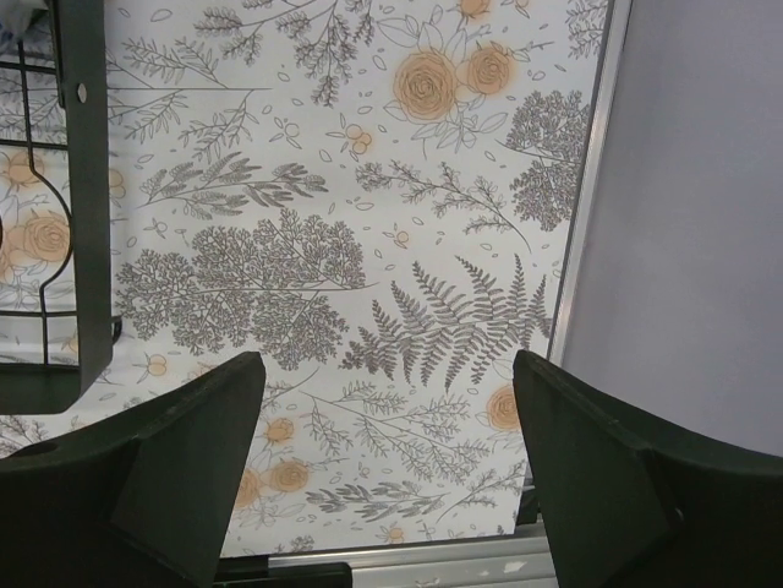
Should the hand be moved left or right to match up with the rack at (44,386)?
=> left
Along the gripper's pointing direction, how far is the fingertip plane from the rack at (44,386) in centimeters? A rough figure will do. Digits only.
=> 5
